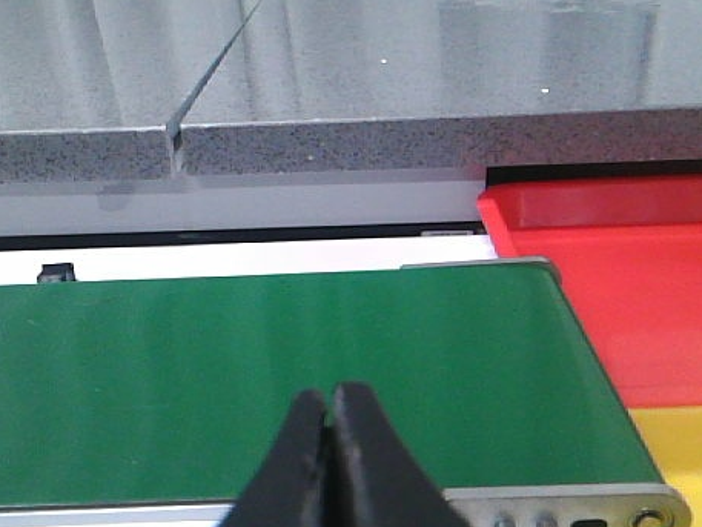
- the red tray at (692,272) offset left or right of the jaws (inches): right: 9.2
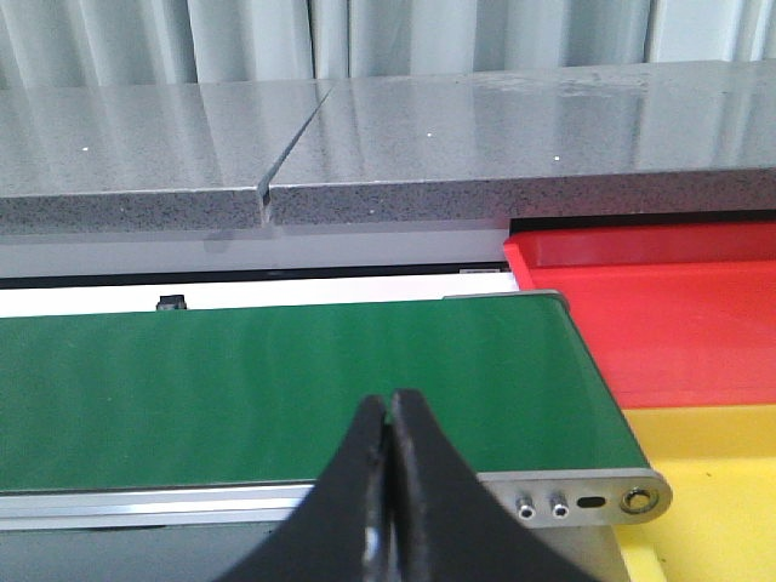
- the yellow tray at (715,451) offset left or right of the jaws (inches): right: 7.1
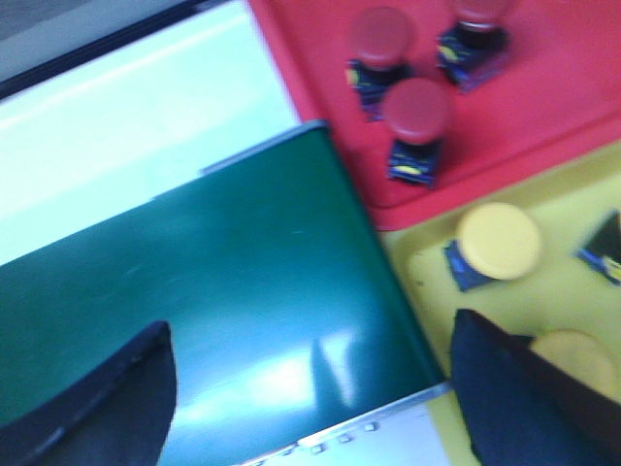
- the yellow button at (499,238) offset left or right of the jaws (inches): right: 3.5
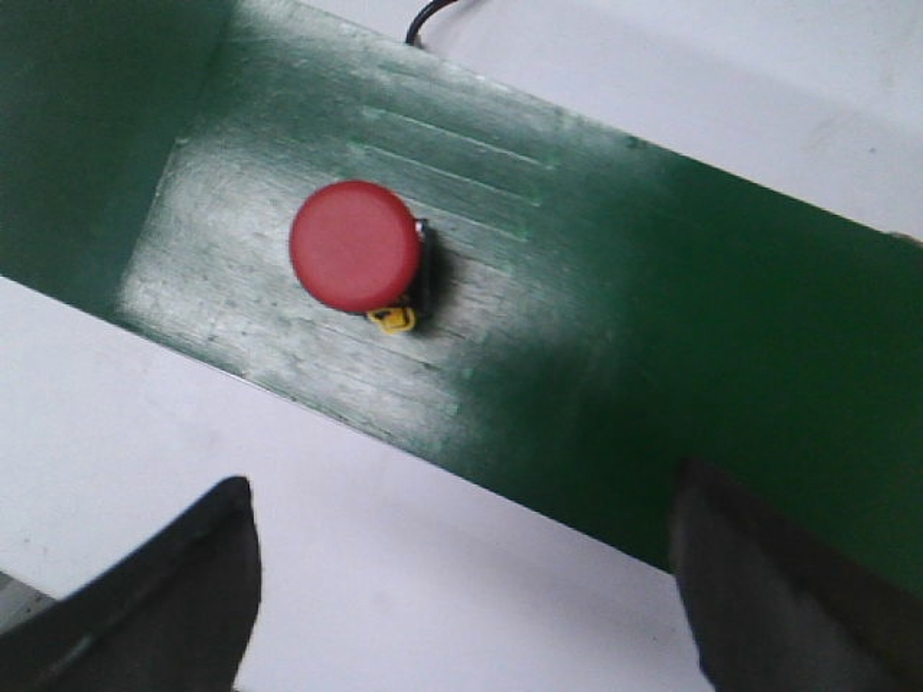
- the red button offset left or right of the jaws (inches): left: 1.3
